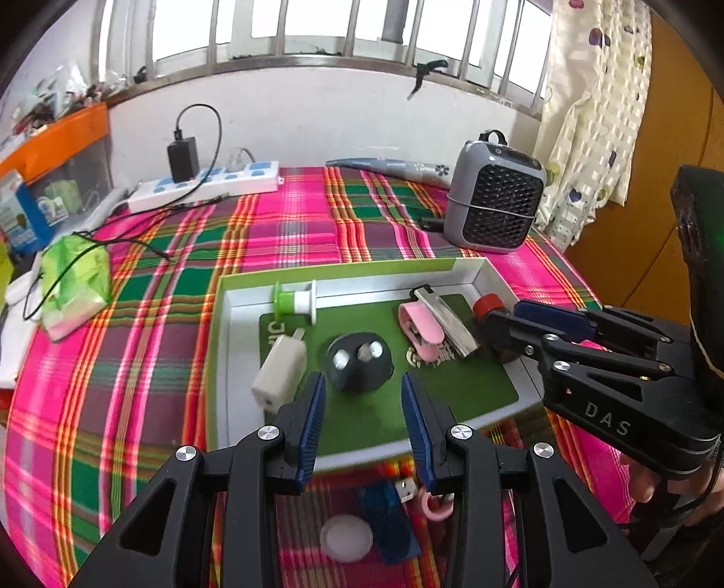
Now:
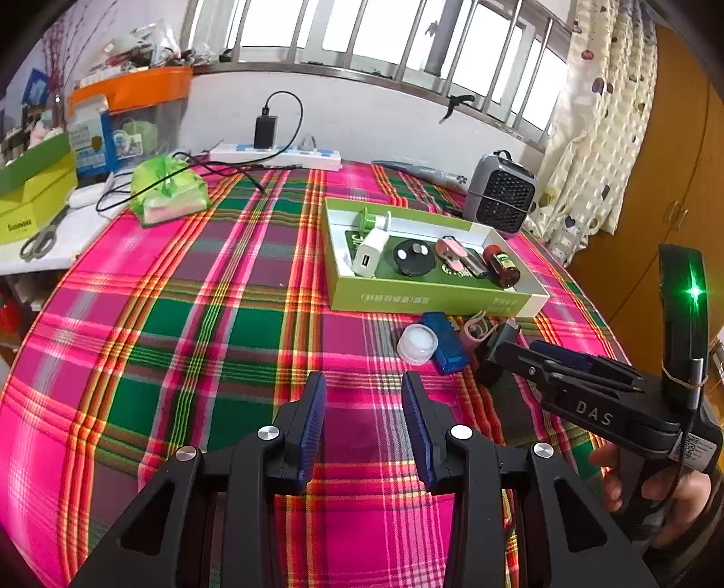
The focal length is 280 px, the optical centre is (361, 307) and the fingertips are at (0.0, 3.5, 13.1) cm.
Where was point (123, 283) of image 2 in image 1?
[45, 431]
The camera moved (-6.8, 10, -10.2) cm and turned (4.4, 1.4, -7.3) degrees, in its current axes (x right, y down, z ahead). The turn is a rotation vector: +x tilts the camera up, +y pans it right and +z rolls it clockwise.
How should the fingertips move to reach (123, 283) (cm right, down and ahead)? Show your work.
Same point in image 1: (45, 431)
Lens distortion: too large to triangulate
Estimated depth ≈ 18.4 cm
Right of the camera ≈ -21.4 cm
Down from the camera ≈ -2.2 cm
From the fingertips = (right, down, depth) - fingertips = (-21.4, -2.2, 18.4) - (0.0, 3.5, 13.1) = (-21.4, -5.7, 5.3) cm
Between the fingers? no
